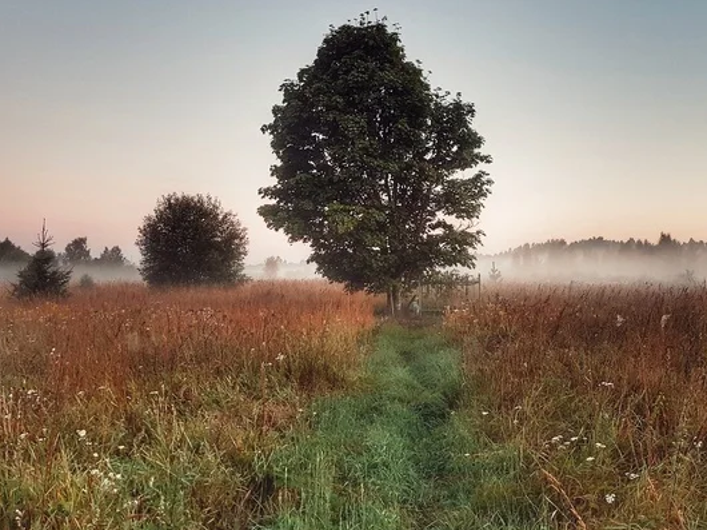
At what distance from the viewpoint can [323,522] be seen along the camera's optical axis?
10.1 ft

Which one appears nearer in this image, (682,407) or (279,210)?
(682,407)

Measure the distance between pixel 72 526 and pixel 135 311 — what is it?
9.18 metres

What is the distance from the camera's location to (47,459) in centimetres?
352

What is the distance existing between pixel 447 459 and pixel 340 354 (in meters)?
2.92

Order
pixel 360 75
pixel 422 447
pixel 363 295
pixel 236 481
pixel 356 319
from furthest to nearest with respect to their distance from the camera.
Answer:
pixel 363 295 → pixel 360 75 → pixel 356 319 → pixel 422 447 → pixel 236 481

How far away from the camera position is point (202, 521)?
3.15 m

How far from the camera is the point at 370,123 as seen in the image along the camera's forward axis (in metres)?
13.5

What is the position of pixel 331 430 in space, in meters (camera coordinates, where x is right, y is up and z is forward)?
(-0.21, -1.72, 4.71)

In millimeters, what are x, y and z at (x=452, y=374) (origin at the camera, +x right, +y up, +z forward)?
(1536, -1656, 6663)

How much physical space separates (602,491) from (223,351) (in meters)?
5.00

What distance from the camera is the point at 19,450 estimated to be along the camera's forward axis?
12.2ft

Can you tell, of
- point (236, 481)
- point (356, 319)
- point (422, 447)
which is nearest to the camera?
point (236, 481)

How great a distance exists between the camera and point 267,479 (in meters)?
3.78

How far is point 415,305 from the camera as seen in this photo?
1540cm

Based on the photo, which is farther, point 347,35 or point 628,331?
point 347,35

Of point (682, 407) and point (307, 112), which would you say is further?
point (307, 112)

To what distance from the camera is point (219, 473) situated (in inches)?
143

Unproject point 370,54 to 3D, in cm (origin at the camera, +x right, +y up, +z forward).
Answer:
(55, 674, 1359)

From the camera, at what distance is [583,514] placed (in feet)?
10.1

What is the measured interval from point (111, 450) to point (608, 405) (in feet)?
15.7

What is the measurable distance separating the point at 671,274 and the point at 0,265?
86185 mm

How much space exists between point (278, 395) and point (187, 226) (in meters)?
20.7
